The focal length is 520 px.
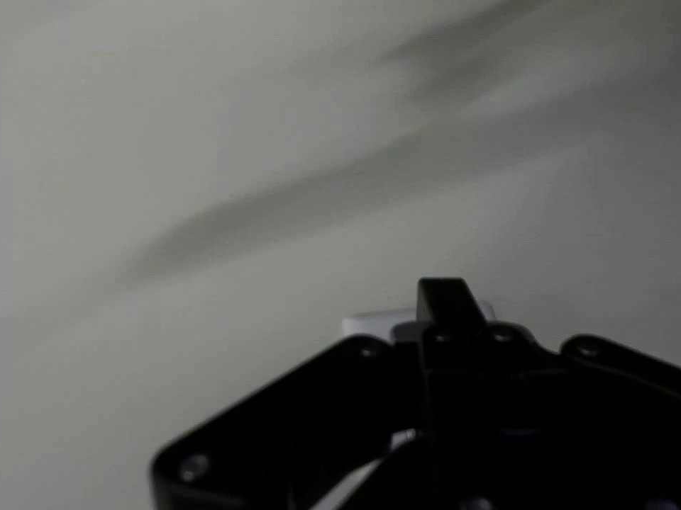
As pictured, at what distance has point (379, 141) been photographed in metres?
0.32

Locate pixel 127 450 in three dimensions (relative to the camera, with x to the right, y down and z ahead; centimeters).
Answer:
(-10.5, 9.7, 25.8)

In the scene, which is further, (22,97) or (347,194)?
(22,97)

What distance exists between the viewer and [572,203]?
0.951 feet

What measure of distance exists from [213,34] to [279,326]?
231mm

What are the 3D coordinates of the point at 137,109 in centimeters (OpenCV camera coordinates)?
(-14.2, -10.2, 36.5)

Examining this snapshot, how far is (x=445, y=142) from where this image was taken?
317 millimetres

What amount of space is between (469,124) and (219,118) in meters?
0.16

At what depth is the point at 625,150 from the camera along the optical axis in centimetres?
29.6

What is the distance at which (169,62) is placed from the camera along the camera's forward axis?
375 millimetres

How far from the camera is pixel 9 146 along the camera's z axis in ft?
1.20

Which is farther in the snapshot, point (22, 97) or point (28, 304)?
point (22, 97)

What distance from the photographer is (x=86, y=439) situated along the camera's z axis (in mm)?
262

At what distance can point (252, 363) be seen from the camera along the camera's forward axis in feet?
0.87

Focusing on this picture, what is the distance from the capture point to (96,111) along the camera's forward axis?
0.37 meters

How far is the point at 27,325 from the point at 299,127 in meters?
0.20

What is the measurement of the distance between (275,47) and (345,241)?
16.0 centimetres

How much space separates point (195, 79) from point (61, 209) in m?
0.12

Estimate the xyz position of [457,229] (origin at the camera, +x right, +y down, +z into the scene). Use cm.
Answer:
(6.5, -1.5, 29.2)

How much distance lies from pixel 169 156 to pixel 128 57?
0.324 ft

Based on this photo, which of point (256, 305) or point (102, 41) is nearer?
point (256, 305)
